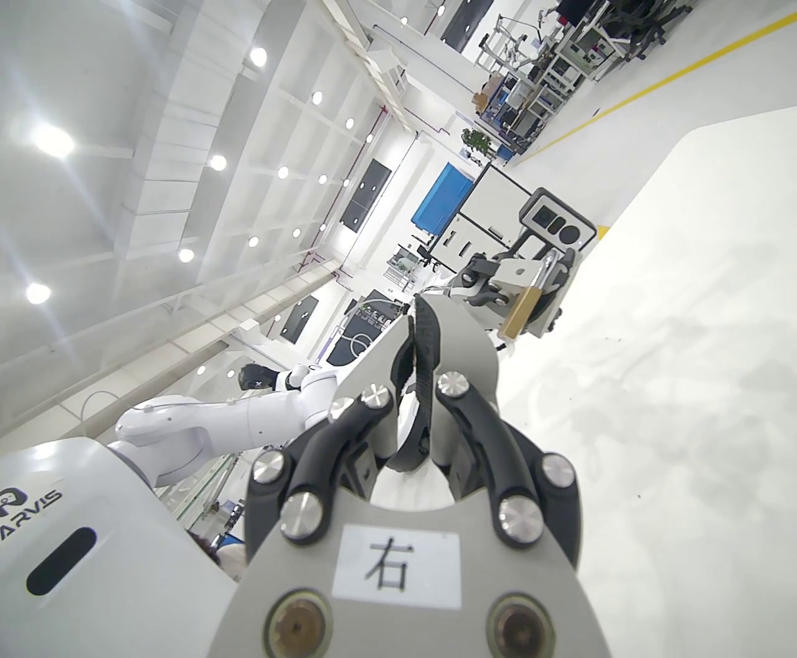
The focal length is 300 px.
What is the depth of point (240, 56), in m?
3.112
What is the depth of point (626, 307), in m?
0.394
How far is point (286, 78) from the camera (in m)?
3.797
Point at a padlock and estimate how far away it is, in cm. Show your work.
Position in the image: (522, 306)
Edges: (505, 340), (555, 250)
Size in the image = sqrt((555 - 505)^2 + (340 - 250)^2) = 103 px
Actual size: about 6.3 cm
Distance = focal length * actual size / size in the image = 300 * 6.3 / 103 = 18.3 cm
